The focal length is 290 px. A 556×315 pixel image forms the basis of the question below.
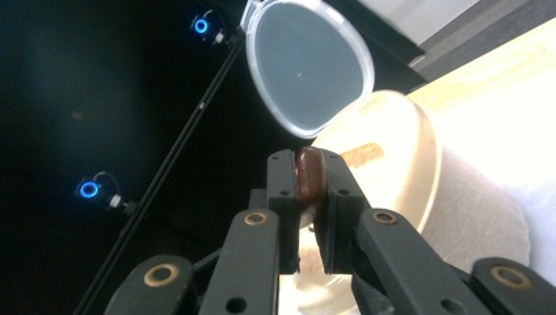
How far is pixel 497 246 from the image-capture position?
0.194 meters

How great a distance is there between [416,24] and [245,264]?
2.090 metres

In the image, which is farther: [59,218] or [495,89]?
[59,218]

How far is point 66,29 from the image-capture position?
112.9 centimetres

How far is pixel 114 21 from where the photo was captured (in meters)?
1.209

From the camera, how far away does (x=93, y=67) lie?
3.781 feet

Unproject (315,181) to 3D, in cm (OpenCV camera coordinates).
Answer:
(1.2, 0.8, 8.8)

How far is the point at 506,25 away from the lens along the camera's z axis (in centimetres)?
136.5

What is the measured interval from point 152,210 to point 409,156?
3.889ft

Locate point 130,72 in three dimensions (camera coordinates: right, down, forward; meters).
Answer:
(-0.626, -0.358, 1.207)

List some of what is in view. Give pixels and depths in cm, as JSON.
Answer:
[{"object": "spoon handle", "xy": [311, 177], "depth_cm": 8.9}, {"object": "container", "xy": [395, 163], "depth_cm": 18.1}]

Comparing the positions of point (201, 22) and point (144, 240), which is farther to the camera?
point (201, 22)

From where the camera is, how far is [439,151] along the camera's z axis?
7.01 inches

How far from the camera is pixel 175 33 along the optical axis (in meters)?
1.312

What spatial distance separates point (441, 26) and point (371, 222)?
213.3cm

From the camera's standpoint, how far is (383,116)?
0.221 meters

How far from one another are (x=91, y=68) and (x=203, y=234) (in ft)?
2.724

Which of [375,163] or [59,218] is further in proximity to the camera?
[59,218]
